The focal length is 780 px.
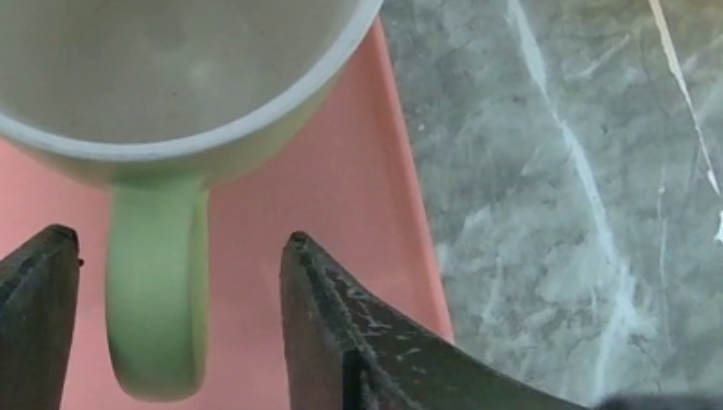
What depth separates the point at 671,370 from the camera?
0.23m

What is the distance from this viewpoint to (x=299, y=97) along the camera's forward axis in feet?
0.37

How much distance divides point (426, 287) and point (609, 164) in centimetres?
6.4

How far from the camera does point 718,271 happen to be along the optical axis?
234 mm

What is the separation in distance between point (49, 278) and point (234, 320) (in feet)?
0.26

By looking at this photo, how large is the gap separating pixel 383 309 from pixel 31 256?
0.06 m

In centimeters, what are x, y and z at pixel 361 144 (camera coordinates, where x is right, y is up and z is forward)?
(-0.1, 1.6, 21.4)

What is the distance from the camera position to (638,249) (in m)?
0.23

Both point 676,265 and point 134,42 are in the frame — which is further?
point 676,265

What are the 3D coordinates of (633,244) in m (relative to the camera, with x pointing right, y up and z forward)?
(0.071, -0.010, 0.230)

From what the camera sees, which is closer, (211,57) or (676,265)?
(211,57)

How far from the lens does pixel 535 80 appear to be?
23.0 cm

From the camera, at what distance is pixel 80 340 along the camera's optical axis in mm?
194

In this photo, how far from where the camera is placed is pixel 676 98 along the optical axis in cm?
23.7

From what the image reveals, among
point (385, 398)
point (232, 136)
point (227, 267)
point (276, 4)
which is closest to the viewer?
point (385, 398)

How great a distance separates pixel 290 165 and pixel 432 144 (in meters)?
0.04

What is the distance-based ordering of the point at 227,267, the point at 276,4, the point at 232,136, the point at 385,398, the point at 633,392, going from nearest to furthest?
the point at 385,398 < the point at 232,136 < the point at 276,4 < the point at 227,267 < the point at 633,392

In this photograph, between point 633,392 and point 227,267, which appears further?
point 633,392

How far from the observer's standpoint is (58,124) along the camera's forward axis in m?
0.16

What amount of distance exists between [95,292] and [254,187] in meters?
0.05

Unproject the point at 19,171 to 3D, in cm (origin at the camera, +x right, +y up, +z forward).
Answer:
(-9.1, 0.8, 19.5)

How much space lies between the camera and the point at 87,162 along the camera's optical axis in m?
0.11

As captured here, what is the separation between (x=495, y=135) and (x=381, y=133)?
34 mm
